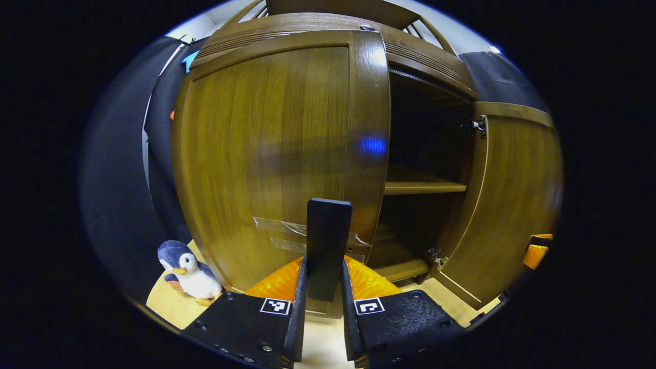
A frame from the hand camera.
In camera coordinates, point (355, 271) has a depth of 4.1 inches.
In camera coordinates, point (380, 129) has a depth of 4.7 inches.
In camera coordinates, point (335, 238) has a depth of 4.1 inches.
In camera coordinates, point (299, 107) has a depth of 4.7 inches.
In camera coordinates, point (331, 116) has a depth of 4.8 inches.
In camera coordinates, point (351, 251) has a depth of 6.1 inches.
